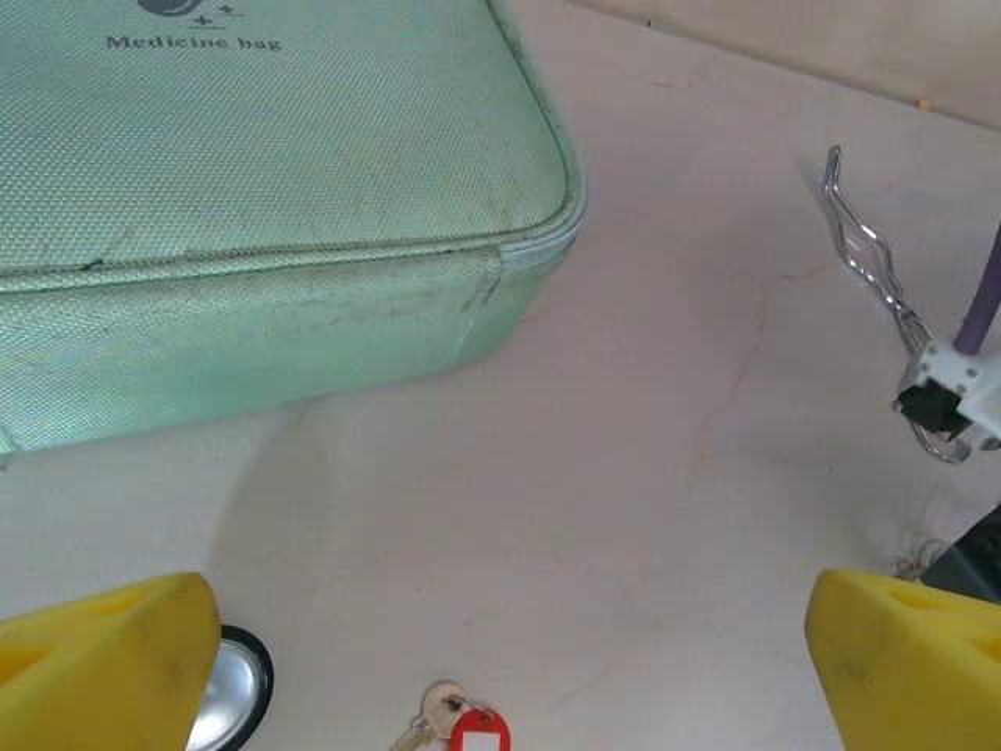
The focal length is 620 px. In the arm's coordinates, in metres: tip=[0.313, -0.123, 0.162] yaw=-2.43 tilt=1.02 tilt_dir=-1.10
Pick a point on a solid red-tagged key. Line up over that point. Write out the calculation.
Solid red-tagged key: pixel (480, 731)
Where the gripper would land: (358, 673)
Offset right in the image: about 0.045 m
Offset up in the image: about -0.018 m
Image right, in the arm's axes = (cos(yaw), sin(yaw)) = (cos(-2.43), sin(-2.43)) = (-0.757, -0.653)
Image up, in the arm's axes = (-sin(yaw), cos(yaw)) = (0.653, -0.757)
Move = offset right * image right + offset up * image up = 0.045 * (-0.757, -0.653) + (-0.018) * (0.653, -0.757) = (-0.046, -0.016) m
Goal = tip + move = (0.313, -0.123) + (-0.046, -0.016) = (0.267, -0.139) m
Distance to move = sqrt((-0.046)^2 + (-0.016)^2) = 0.049 m
Lined up already (within 0.02 m)? 0.049 >= 0.02, so no
